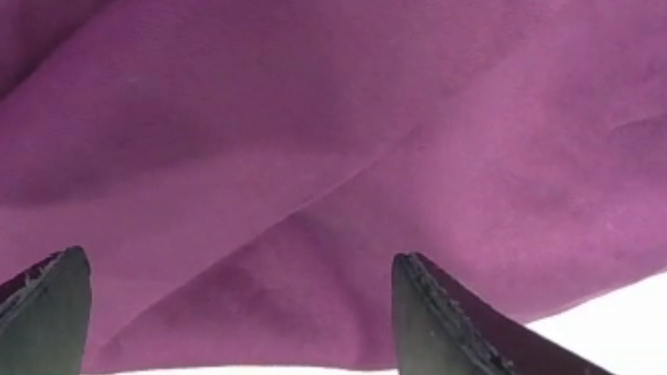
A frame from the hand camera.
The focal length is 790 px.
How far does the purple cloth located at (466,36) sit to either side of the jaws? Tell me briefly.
Should be 4.4 cm right.
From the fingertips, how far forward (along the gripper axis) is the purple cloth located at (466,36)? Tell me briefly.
4.2 cm.
